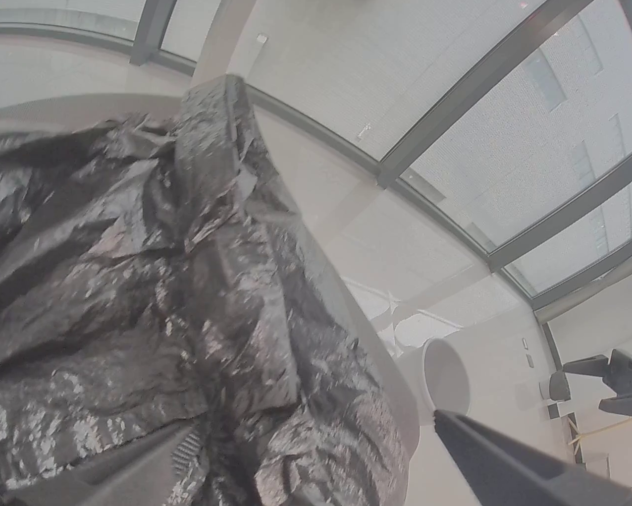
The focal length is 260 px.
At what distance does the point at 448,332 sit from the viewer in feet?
3.536

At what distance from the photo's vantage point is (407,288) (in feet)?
3.486

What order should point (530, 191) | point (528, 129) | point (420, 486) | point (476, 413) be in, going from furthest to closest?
point (530, 191) > point (528, 129) > point (476, 413) > point (420, 486)

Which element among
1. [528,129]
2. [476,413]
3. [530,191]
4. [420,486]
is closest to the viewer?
[420,486]

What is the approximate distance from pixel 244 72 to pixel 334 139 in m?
0.581

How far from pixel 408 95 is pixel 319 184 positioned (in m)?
0.712

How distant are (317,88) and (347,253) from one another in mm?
888

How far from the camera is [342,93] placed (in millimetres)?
1224

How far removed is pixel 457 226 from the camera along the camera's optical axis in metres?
1.779

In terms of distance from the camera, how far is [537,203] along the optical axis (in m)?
1.585

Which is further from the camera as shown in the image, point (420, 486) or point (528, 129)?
point (528, 129)

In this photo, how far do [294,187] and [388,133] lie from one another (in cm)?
75.0

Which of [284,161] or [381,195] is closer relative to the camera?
[284,161]

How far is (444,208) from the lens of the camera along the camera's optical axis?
1696mm

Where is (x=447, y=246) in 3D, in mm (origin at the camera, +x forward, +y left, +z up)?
(1617, -890, 65)

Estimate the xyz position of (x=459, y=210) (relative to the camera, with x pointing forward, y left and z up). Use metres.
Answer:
(1.703, -1.031, 0.327)

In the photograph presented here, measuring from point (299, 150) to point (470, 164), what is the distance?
1.053 metres

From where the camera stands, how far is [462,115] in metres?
1.137

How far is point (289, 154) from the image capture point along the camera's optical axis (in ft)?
3.671

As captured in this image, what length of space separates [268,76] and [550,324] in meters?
3.797

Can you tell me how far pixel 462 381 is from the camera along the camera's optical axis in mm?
560

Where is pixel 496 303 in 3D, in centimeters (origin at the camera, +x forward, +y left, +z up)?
(169.1, -139.9, -35.0)

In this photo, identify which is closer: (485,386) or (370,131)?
(485,386)
